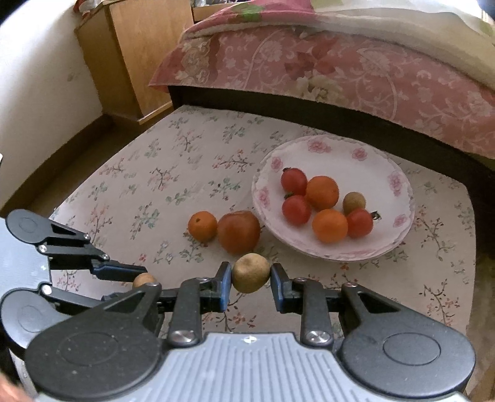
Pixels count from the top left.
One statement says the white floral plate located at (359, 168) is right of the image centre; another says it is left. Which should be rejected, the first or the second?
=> The second.
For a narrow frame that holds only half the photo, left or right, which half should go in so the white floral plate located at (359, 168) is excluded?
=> Left.
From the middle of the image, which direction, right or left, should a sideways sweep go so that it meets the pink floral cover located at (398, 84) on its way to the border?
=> Right.
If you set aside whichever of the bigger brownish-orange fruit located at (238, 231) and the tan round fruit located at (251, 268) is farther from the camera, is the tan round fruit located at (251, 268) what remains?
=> Yes.
